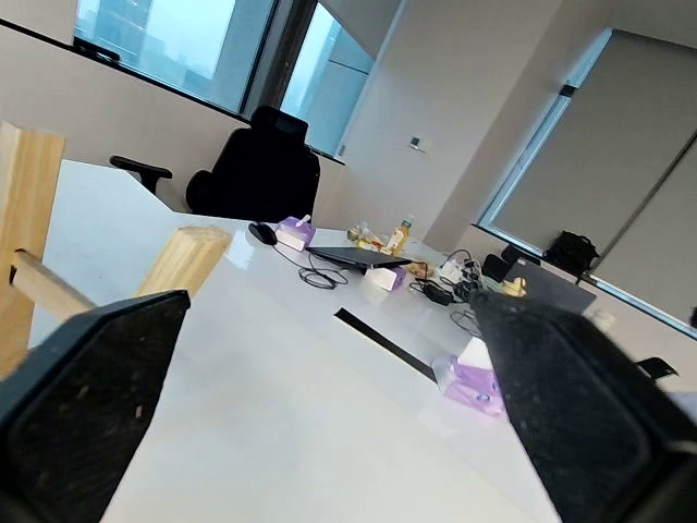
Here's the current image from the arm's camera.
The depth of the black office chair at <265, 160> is 153 centimetres.
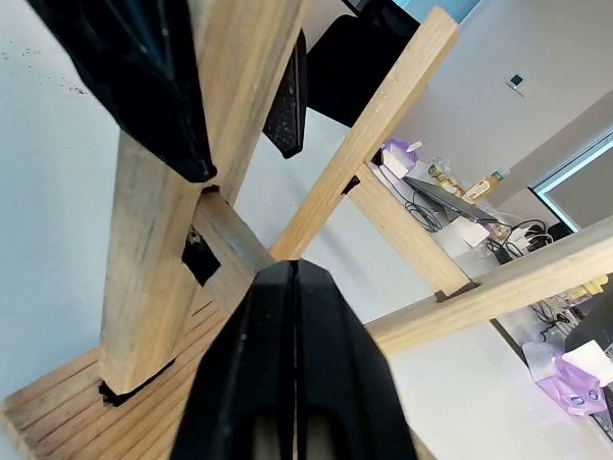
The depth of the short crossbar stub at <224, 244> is 10 centimetres.
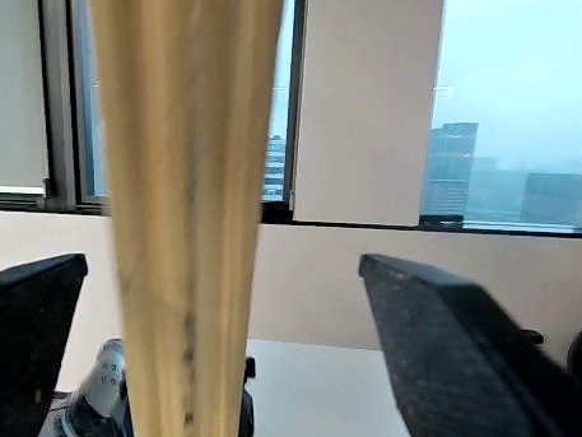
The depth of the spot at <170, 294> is 9 centimetres.
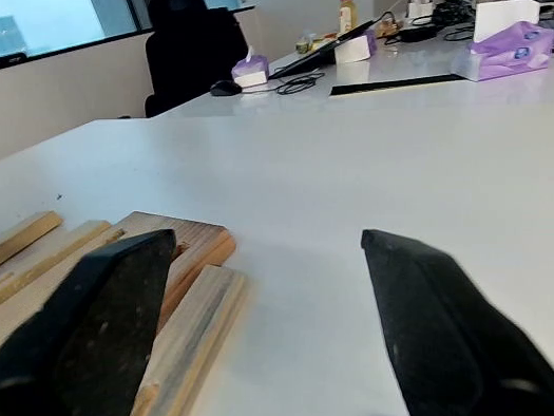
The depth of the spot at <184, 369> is 18 centimetres.
